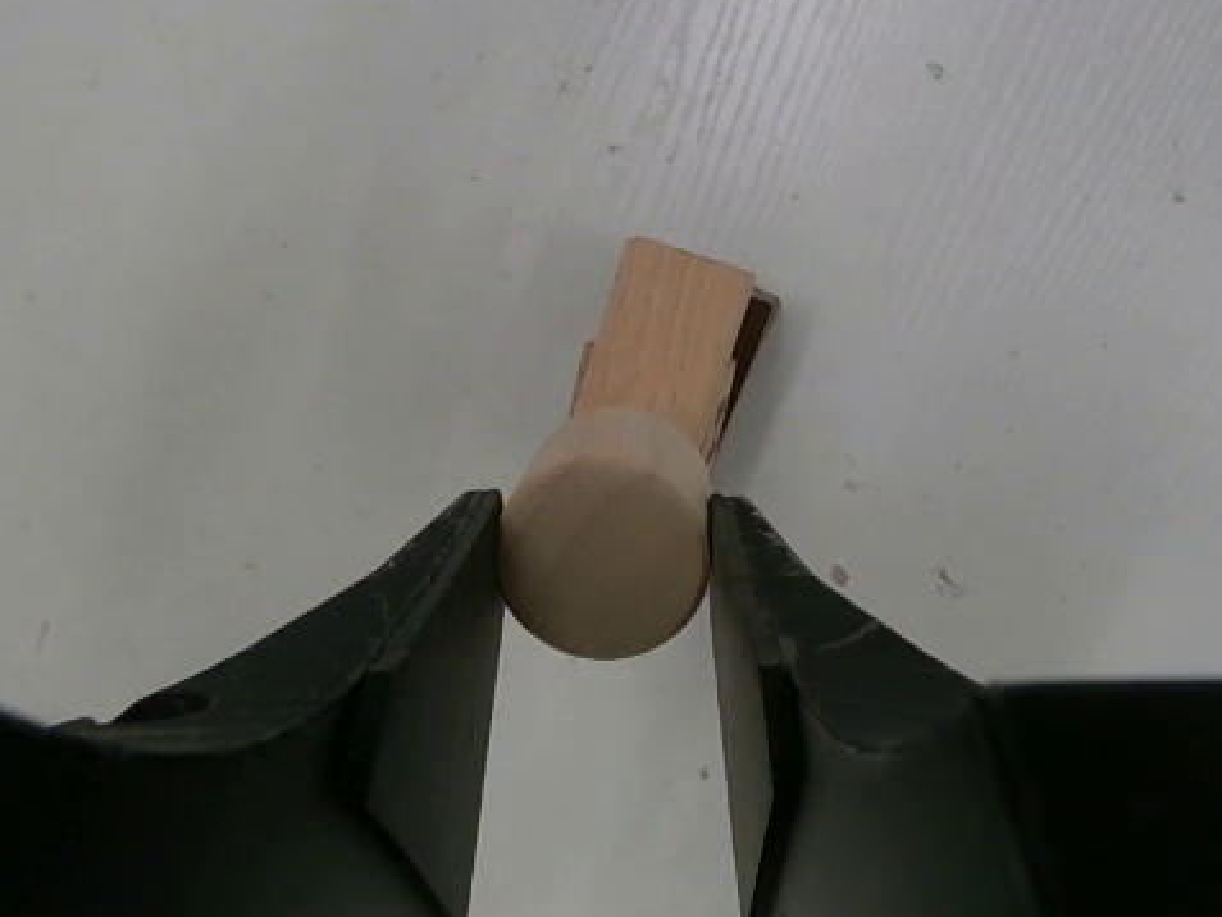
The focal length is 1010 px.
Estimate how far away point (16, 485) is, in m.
0.312
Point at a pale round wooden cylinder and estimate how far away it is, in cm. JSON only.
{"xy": [603, 531], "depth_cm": 13.4}
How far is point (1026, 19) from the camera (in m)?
0.235
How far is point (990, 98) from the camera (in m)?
0.239
